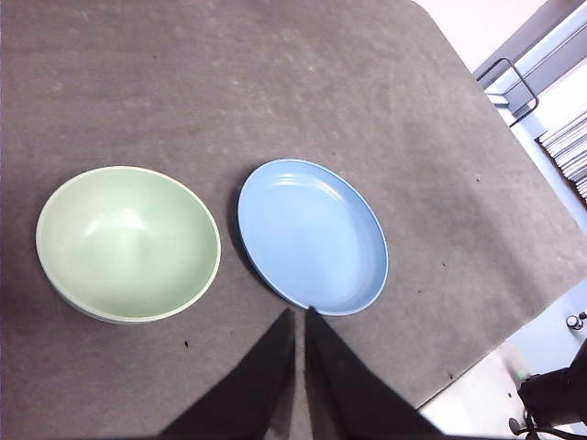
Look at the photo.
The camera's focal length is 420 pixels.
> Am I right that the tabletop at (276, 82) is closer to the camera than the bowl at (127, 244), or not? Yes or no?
no
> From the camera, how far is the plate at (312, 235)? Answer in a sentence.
It's roughly 492 mm from the lens.
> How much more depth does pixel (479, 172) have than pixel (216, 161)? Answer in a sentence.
The gap is 318 mm.
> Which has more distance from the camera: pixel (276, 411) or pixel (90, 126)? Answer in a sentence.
Pixel (90, 126) lies farther out.
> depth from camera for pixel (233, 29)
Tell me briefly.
Looks like 626 mm.
